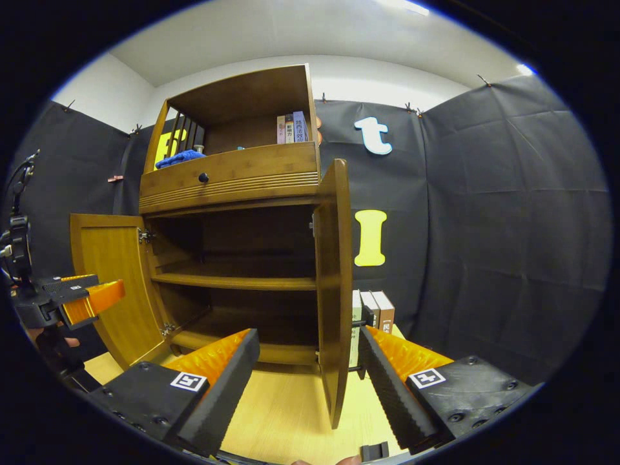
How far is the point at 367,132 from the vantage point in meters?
1.04

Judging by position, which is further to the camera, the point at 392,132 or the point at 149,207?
the point at 392,132

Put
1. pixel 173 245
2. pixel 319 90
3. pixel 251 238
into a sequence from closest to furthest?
pixel 173 245, pixel 251 238, pixel 319 90

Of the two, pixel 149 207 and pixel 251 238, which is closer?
pixel 149 207

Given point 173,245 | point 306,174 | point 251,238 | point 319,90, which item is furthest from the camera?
point 319,90

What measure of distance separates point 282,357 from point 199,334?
0.35 metres

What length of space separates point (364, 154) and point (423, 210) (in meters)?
0.50

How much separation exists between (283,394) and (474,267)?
3.239 feet

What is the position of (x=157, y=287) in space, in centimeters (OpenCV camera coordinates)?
(-53.0, 21.5, 55.4)

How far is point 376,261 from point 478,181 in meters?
0.73

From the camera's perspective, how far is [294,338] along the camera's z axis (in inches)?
25.27

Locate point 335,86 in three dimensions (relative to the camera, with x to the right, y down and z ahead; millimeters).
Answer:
(183, -1150, 1093)

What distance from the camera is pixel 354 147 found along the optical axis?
1056 millimetres

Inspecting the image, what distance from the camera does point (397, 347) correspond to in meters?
0.10

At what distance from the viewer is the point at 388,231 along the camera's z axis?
1.07 meters

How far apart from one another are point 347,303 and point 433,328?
117.3cm

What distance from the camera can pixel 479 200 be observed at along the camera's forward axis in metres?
0.73

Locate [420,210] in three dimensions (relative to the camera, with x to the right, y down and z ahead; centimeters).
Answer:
(64.8, -15.1, 108.0)

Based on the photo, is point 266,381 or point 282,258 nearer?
point 266,381

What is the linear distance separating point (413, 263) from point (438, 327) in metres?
0.47

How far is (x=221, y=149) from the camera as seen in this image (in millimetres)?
870

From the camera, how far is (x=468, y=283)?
2.531 ft

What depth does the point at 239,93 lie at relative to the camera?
0.62 meters
